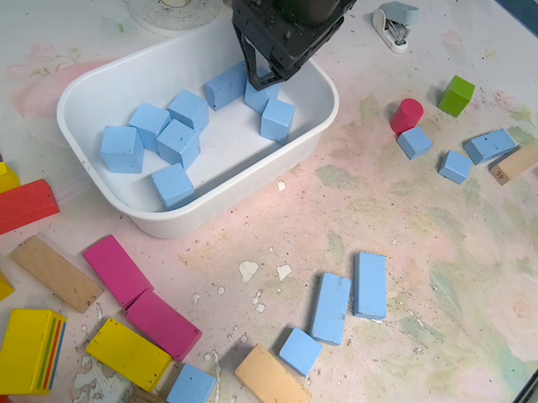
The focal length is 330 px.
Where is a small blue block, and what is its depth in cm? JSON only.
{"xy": [300, 350], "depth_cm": 28.9}
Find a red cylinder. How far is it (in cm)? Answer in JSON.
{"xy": [406, 116], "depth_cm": 39.4}
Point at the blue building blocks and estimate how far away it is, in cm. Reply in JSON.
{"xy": [178, 142], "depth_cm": 32.3}
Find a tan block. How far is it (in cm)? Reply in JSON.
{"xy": [272, 384], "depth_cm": 26.0}
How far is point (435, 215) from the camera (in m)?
0.386
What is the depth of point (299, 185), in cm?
36.7
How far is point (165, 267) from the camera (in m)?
0.308
